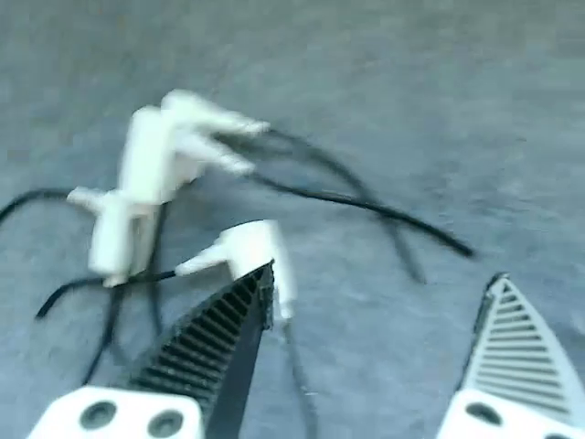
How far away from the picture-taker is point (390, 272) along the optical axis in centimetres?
23.5

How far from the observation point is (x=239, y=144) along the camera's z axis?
0.259m

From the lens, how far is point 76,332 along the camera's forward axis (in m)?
0.282

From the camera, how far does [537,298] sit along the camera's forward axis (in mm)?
218

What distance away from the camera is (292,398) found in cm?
24.6

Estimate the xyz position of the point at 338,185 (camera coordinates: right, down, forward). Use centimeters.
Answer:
(2.7, -2.1, 24.4)

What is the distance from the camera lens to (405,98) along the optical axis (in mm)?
237

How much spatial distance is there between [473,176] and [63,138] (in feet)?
0.881

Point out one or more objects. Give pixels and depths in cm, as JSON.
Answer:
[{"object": "loose white plug", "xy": [246, 249], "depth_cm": 22.6}]

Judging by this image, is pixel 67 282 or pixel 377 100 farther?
pixel 67 282

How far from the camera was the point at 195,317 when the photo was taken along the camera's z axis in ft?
0.337

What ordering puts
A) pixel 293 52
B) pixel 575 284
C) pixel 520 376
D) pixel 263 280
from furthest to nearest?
1. pixel 293 52
2. pixel 575 284
3. pixel 263 280
4. pixel 520 376

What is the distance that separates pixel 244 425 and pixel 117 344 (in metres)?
0.099

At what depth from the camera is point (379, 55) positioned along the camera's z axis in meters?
0.242

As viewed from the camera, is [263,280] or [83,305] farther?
[83,305]

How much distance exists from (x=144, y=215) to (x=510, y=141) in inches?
8.37

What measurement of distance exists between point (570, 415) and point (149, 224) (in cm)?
23.8

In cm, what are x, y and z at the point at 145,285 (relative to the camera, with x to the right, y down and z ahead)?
(-9.6, 4.3, 27.1)
